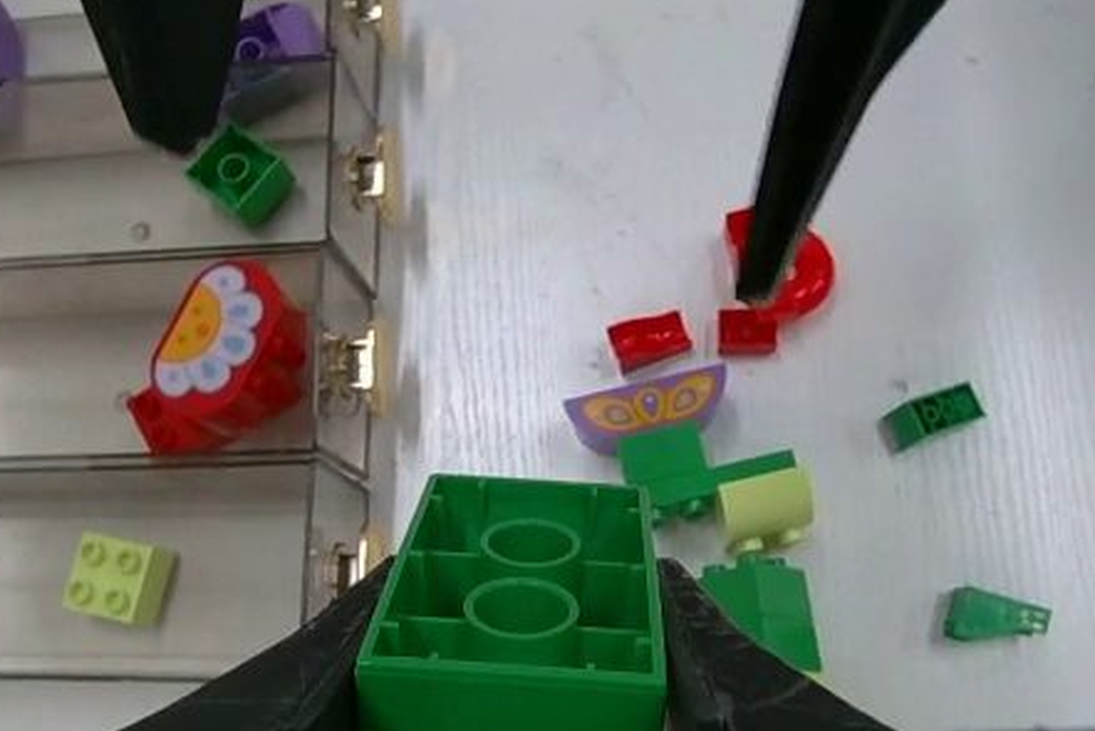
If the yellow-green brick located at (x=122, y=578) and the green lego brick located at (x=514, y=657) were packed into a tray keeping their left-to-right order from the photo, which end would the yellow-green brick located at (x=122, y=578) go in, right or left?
left
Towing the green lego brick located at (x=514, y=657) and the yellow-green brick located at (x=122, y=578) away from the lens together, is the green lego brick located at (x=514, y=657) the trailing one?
yes
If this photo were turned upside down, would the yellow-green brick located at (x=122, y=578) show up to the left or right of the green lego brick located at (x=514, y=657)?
right
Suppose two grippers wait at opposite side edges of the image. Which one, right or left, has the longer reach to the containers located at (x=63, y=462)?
right
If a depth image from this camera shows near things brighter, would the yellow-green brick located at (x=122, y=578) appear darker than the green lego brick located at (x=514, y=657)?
yes
